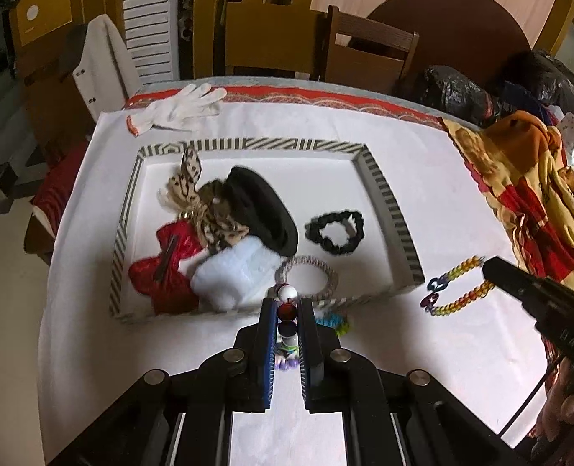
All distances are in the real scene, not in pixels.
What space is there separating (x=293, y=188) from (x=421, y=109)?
0.520 m

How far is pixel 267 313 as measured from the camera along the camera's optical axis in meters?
0.107

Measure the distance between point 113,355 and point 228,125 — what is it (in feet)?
1.216

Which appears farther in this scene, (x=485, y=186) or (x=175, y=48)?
(x=175, y=48)

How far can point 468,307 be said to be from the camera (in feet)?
0.952

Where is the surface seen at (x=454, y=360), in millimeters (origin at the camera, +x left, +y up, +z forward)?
(-215, -162, 247)

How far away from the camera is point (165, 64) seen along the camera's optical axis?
0.783 metres

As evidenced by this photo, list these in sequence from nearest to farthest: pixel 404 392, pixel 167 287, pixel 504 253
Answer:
pixel 404 392
pixel 167 287
pixel 504 253

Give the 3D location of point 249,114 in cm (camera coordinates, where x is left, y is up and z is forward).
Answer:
(6.6, 21.1, 42.0)

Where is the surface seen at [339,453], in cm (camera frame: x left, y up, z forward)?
(-5.2, -21.8, 18.1)

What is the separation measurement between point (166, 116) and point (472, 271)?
56.7 centimetres

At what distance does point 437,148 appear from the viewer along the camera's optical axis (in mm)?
485

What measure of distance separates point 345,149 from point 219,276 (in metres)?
0.265

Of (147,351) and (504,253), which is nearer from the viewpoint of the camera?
(147,351)

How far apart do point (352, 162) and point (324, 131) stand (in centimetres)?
8.5

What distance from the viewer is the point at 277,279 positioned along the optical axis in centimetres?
26.8

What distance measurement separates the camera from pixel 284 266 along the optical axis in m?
0.276

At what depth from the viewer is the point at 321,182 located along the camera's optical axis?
13.83 inches

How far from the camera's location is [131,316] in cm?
19.4

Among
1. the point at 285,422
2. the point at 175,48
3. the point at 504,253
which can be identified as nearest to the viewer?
the point at 285,422

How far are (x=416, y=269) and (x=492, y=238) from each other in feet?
0.874

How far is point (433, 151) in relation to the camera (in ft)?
1.547

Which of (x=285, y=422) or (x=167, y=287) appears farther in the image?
(x=167, y=287)
